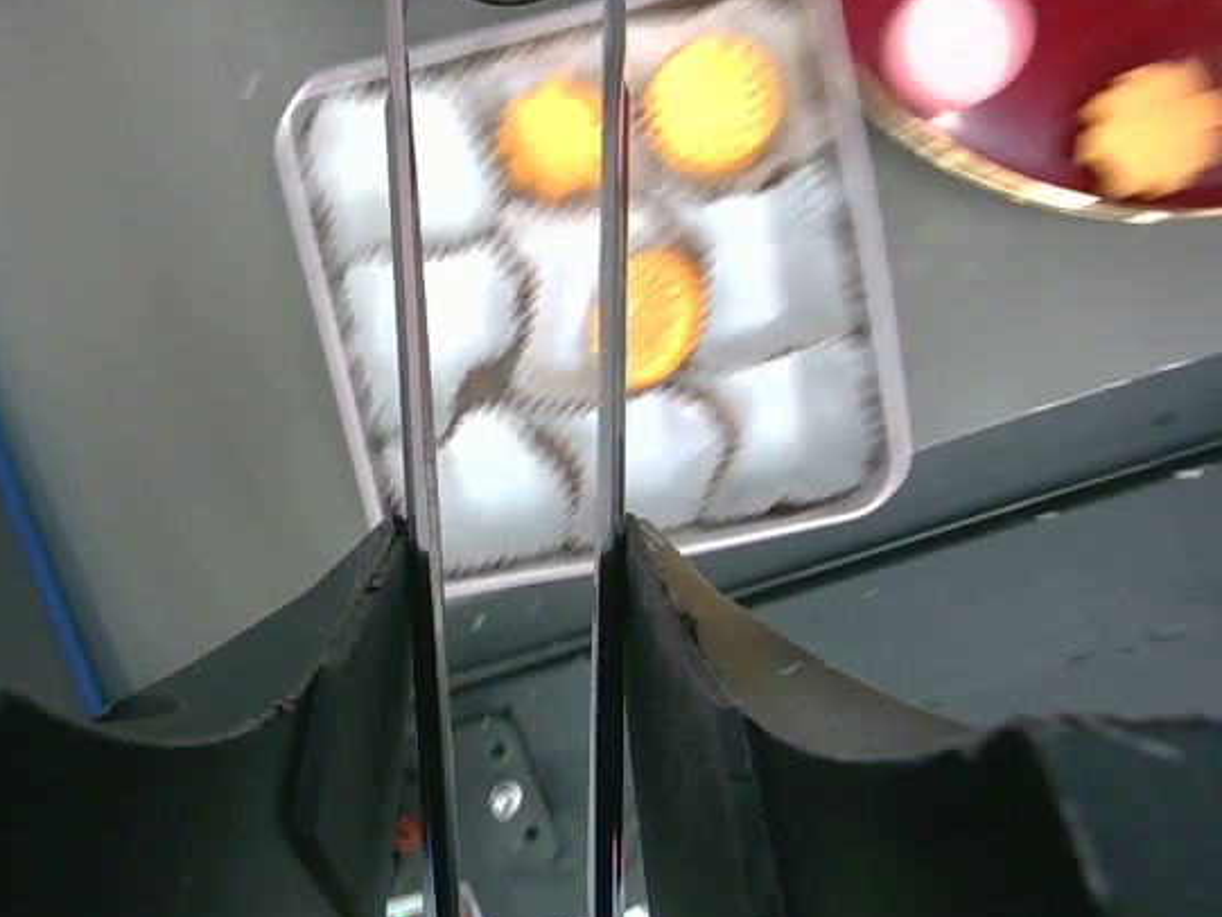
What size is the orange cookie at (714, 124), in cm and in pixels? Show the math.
Physical size: about 4.9 cm
Endpoints: (714, 35), (714, 175)
Apparent size = 175 - 35 = 140 px
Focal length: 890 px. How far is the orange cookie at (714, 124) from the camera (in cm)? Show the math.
Distance from the camera = focal length * physical size / apparent size = 890 * 4.9 / 140 = 31.1 cm
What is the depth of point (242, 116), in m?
0.352
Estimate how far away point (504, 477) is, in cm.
33.3
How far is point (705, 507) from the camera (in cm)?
32.6
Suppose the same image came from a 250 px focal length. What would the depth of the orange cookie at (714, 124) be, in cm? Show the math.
Distance from the camera = focal length * physical size / apparent size = 250 * 4.9 / 140 = 8.8 cm
